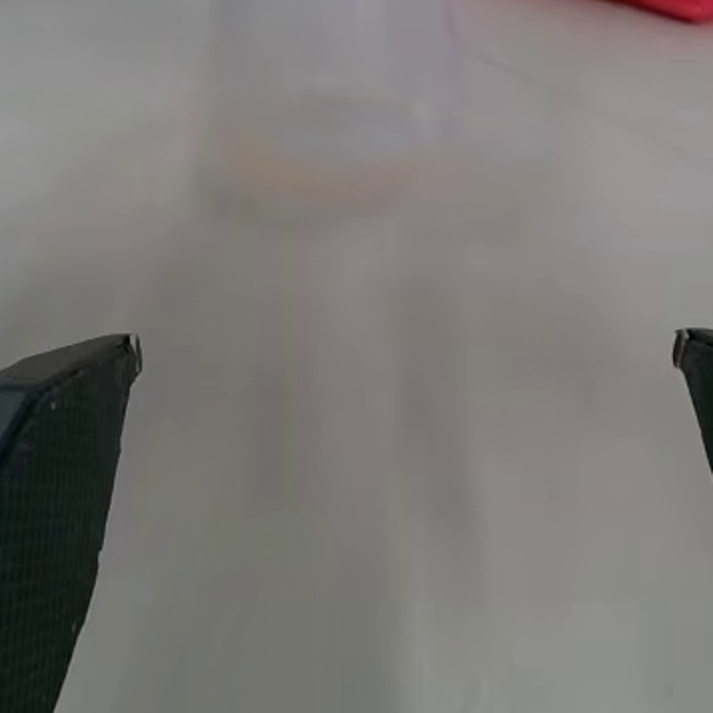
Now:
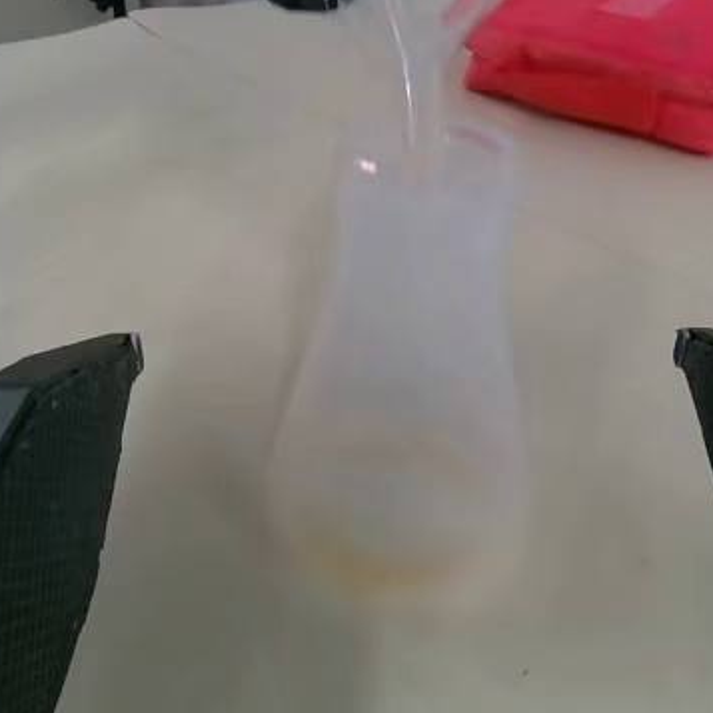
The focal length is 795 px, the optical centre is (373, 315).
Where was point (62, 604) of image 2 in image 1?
on the gripper
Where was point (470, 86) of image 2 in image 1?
out of view
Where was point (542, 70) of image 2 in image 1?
out of view
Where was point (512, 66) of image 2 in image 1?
out of view
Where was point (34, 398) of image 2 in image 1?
on the gripper
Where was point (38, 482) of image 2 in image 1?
on the gripper
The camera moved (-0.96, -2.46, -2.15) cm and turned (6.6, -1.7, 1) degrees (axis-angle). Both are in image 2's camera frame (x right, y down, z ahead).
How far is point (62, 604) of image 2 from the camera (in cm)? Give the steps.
Match in image 1: it moves with the camera, so can't triangulate
Depth by eye ≈ 7.4 cm
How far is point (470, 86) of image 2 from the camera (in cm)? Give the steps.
Match in image 1: out of view, so can't triangulate
Depth by eye ≈ 60.5 cm
